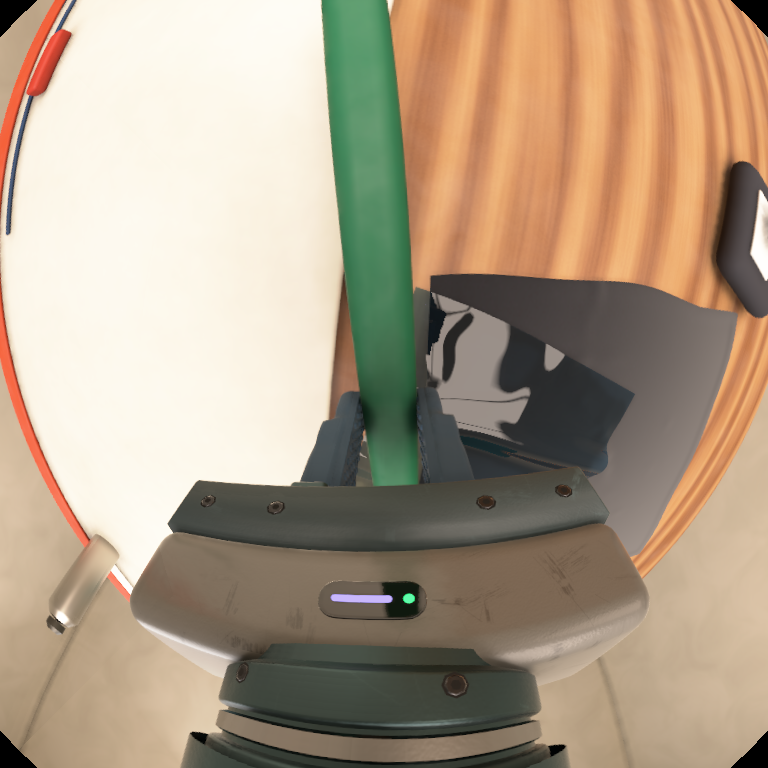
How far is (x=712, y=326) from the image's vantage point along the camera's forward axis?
0.184 m

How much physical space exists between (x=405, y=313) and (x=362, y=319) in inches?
0.69

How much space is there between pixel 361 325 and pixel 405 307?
0.019 meters

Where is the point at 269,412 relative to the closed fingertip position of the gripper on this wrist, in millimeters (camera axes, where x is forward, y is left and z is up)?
(60, 89, -10)

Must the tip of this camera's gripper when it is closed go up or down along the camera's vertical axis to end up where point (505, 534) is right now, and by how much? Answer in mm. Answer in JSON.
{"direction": "down", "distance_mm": 20}

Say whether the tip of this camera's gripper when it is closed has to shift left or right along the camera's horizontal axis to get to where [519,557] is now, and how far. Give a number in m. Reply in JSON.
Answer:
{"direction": "right", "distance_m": 0.023}

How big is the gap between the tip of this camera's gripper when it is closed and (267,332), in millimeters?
100

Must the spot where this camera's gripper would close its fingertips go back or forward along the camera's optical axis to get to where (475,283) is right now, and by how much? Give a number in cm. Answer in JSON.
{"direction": "forward", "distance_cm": 2.7}

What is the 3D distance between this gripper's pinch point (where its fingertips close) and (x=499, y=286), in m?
0.109

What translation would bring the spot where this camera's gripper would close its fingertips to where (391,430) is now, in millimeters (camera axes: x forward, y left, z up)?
(-12, -1, -11)

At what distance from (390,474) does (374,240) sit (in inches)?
4.69

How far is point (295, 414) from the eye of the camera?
22.3 cm

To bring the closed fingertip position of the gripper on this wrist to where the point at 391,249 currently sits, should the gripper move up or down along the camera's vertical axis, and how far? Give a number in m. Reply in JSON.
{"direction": "up", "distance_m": 0.062}

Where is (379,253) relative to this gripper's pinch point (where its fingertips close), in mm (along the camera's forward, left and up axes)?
(-54, 5, 60)

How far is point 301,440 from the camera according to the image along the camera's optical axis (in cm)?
23.3

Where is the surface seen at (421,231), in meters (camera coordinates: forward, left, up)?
(0.179, -0.024, 0.096)

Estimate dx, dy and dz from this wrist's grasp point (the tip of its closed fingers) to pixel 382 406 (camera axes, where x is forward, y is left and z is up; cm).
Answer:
(-1.9, 0.4, 0.1)

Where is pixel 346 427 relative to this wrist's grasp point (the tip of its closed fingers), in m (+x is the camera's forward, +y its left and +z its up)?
(-0.036, 0.019, -0.006)

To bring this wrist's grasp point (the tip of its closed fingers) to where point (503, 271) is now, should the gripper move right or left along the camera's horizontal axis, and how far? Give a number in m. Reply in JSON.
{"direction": "right", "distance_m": 0.076}

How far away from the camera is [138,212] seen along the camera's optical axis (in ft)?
0.524
